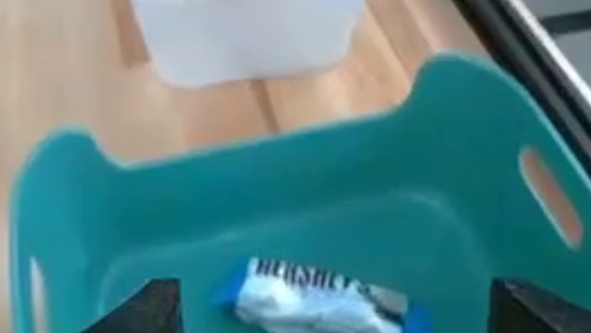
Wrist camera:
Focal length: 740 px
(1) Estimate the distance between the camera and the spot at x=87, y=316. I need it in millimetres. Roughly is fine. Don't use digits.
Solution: three hundred six millimetres
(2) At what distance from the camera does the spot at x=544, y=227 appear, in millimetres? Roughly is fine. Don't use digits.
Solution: two hundred ninety-two millimetres
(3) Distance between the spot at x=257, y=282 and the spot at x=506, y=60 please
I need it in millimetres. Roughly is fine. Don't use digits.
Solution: two hundred eight millimetres
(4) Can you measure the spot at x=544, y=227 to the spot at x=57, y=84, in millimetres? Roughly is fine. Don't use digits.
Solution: two hundred seventy-five millimetres
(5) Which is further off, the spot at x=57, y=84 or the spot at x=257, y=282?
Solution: the spot at x=57, y=84
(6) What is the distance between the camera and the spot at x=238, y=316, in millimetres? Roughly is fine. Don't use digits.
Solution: three hundred nine millimetres
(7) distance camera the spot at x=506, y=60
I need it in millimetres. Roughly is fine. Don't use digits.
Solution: four hundred twenty-three millimetres
